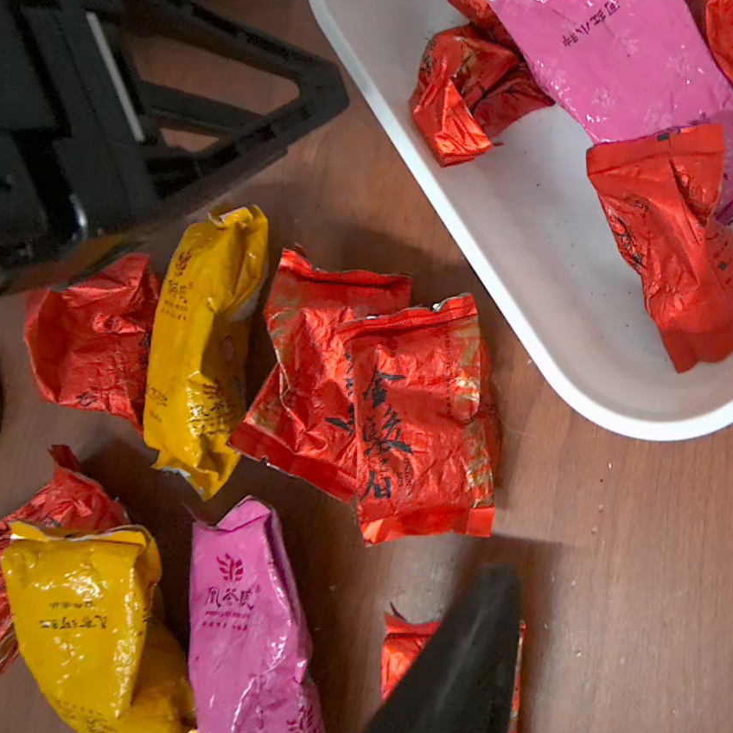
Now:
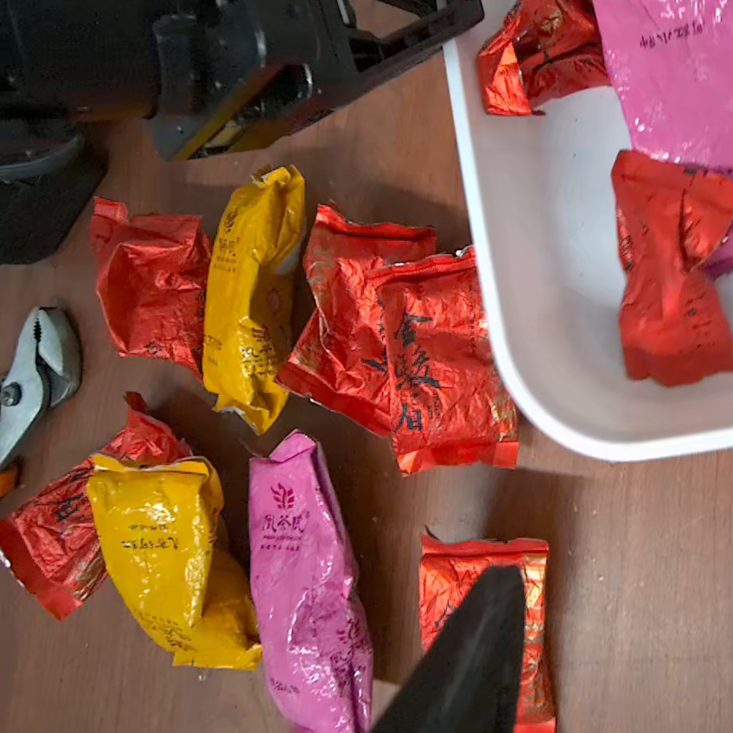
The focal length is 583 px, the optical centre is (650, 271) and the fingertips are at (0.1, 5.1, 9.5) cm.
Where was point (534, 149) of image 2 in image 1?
[498, 194]
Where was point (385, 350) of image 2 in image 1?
[352, 408]
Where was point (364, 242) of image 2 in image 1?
[332, 290]
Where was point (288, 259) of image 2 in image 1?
[246, 305]
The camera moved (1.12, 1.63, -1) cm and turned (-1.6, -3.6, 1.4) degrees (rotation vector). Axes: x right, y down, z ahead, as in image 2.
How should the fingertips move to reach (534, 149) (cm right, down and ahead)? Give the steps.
In image 1: (498, 194)
Lens distortion: small, but non-square pixels can throw off triangulation
Depth by eye ≈ 26.9 cm
Right of the camera ≈ -5.3 cm
Down from the camera ≈ -5.3 cm
From the fingertips = (right, down, depth) − fingertips = (-5.3, -5.3, 26.9) − (0.1, 5.1, 9.5) = (-5.4, -10.4, 17.4) cm
Would closing now pinch that exact spot? no
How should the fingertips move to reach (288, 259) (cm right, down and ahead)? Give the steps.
In image 1: (246, 305)
Lens distortion: small, but non-square pixels can throw off triangulation
Depth by eye ≈ 27.0 cm
Right of the camera = (x − centre x) × depth / focal length = (288 − 650) × 27.0 / 583 = -16.8 cm
Down from the camera = (y − centre y) × depth / focal length = (259 − 271) × 27.0 / 583 = -0.6 cm
From the fingertips = (right, down, depth) − fingertips = (-16.8, -0.6, 27.0) − (0.1, 5.1, 9.5) = (-16.9, -5.7, 17.5) cm
Would closing now pinch that exact spot? no
